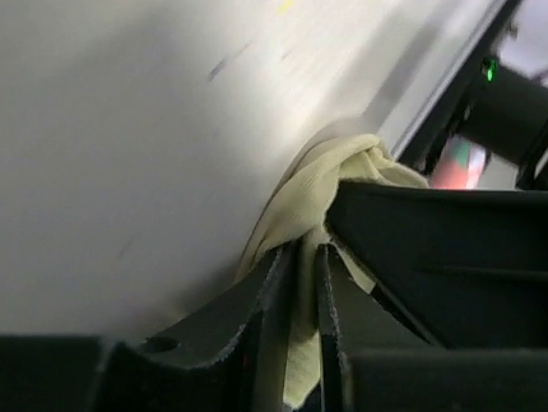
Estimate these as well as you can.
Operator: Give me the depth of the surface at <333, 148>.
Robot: Roughly 5.8 inches
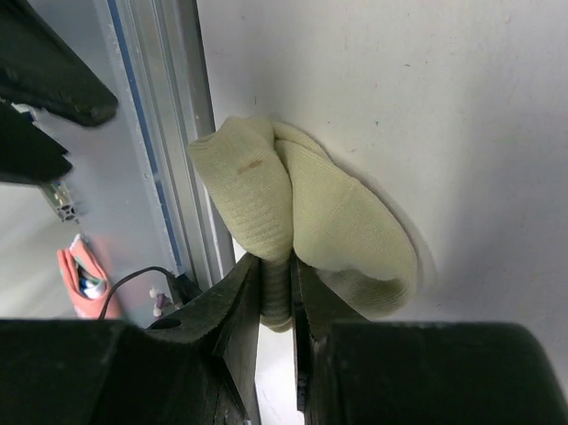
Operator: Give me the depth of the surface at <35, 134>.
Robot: Roughly 4.1 inches
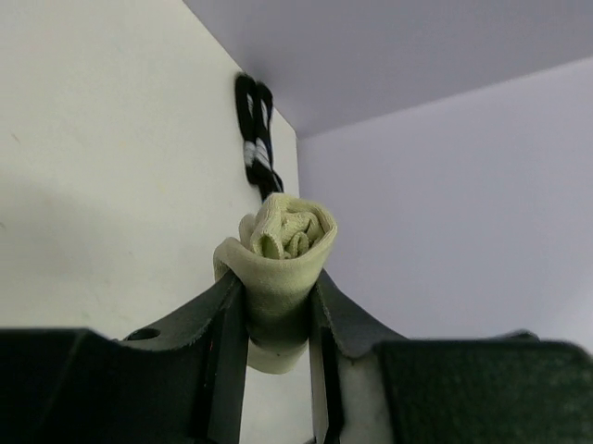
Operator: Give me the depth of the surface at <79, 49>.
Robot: Roughly 14.5 inches
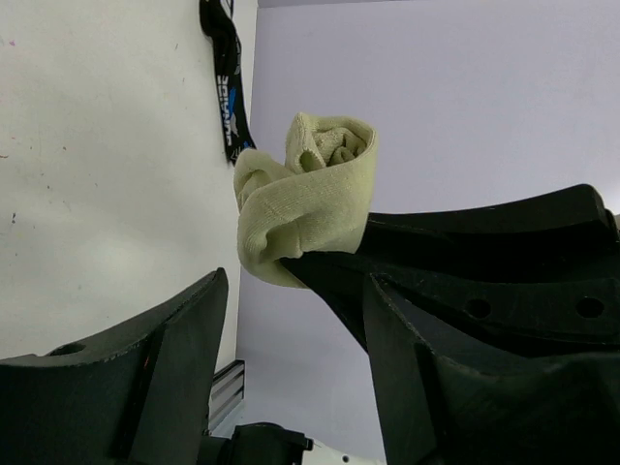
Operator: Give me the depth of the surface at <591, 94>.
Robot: Roughly 26.1 inches
